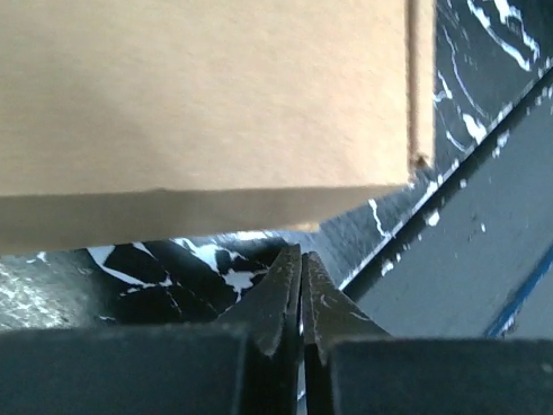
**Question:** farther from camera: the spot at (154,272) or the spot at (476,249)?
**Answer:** I think the spot at (476,249).

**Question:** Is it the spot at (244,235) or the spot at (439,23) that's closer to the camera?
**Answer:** the spot at (244,235)

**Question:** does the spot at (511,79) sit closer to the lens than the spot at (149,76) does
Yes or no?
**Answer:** no

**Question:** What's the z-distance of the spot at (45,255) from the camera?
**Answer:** It's 12.9 cm away.

